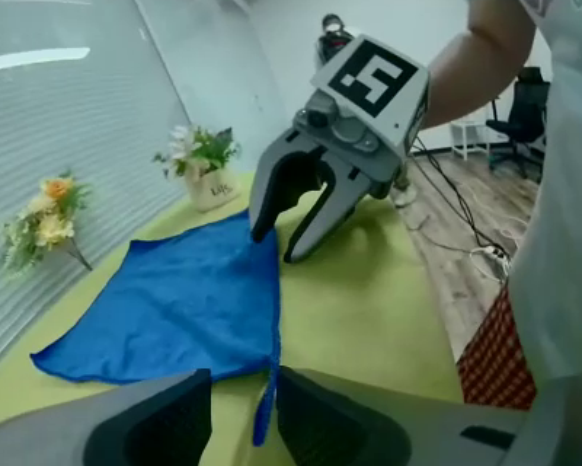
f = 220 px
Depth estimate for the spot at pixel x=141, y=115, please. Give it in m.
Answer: About 0.598 m from the camera.
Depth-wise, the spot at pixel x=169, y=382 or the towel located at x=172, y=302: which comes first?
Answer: The spot at pixel x=169, y=382 is nearer.
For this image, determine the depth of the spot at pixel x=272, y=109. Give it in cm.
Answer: 207.3 cm from the camera.
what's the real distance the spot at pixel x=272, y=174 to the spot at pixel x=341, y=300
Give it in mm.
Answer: Around 129 mm.
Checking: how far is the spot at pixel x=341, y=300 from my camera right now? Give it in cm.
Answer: The depth is 15.5 cm.
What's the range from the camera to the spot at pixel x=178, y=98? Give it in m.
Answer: The spot at pixel x=178, y=98 sits about 0.785 m away.
